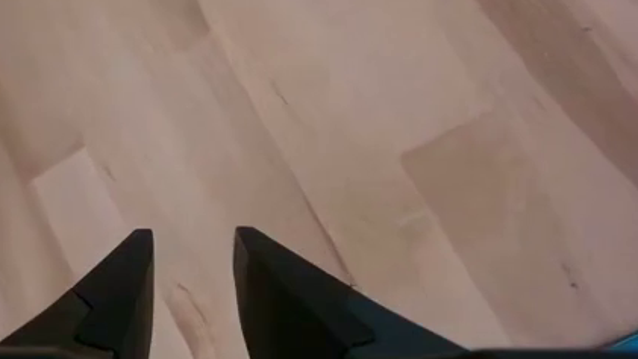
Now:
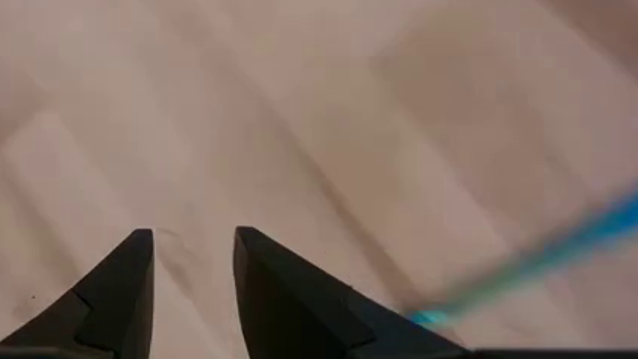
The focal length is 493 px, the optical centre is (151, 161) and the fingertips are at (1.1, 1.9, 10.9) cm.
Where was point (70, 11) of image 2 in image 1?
[119, 63]
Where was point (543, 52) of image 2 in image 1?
[566, 168]
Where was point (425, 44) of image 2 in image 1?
[452, 147]
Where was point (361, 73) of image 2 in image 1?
[387, 165]
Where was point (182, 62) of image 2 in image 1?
[217, 125]
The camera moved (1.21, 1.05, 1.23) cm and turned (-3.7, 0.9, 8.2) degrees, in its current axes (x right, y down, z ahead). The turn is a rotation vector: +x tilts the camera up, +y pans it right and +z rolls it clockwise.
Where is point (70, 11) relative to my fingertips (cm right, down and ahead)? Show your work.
In image 1: (119, 63)
Lens distortion: small
With the camera's turn undone = (119, 63) rotated by (3.7, -0.9, -8.2) degrees = (95, 36)
Parallax in x = 95 − 70 = 25 px
Pixels from centre = 95 − 151 = -56 px
Depth = (focal length × move right − pixels from centre × move ahead) ÷ parallax = (493 × 1.21 − (-56) × 1.23) ÷ 25 = (596.53 − (-68.88)) ÷ 25 = 665.41 ÷ 25 = 26.6 cm
Right of the camera = (x − centre x) × depth ÷ focal length = (70 − 151) × 26.6 ÷ 493 = -4.4 cm
Down from the camera = (y − centre y) × depth ÷ focal length = (11 − 161) × 26.6 ÷ 493 = -8.1 cm
Offset = (right, down, depth) − fingertips = (-4.4, -8.1, 26.6) − (1.1, 1.9, 10.9) = (-5.5, -10.0, 15.7) cm
Is that point where the fingertips would close? no
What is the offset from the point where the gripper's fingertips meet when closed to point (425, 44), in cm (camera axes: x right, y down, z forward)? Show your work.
In image 1: (452, 147)
Lens distortion: small
With the camera's turn undone = (452, 147) rotated by (3.7, -0.9, -8.2) degrees = (436, 73)
Parallax in y = 73 − 44 = 29 px
Pixels from centre = 73 − 161 = -88 px
Depth = (focal length × move down − pixels from centre × move ahead) ÷ parallax = (493 × 1.05 − (-88) × 1.23) ÷ 29 = (517.65 − (-108.24)) ÷ 29 = 625.89 ÷ 29 = 21.6 cm
Right of the camera = (x − centre x) × depth ÷ focal length = (425 − 151) × 21.6 ÷ 493 = 12.0 cm
Down from the camera = (y − centre y) × depth ÷ focal length = (44 − 161) × 21.6 ÷ 493 = -5.1 cm
Offset = (right, down, depth) − fingertips = (12.0, -5.1, 21.6) − (1.1, 1.9, 10.9) = (10.9, -7.0, 10.7) cm
Is that point where the fingertips would close? no
